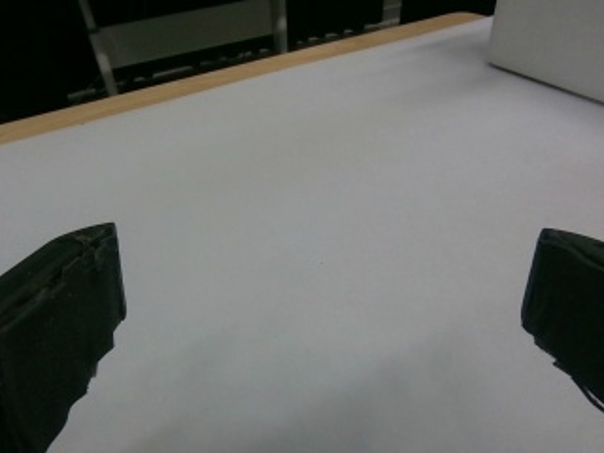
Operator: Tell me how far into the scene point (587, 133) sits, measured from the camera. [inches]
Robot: ~12.6in
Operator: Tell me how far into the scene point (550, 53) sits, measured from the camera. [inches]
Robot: ~14.6in
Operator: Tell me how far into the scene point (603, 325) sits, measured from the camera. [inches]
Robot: ~2.9in
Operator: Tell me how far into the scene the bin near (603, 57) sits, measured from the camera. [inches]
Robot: ~13.3in
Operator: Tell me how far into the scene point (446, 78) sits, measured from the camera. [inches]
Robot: ~16.1in
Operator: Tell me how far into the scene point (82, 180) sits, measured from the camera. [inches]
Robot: ~11.2in
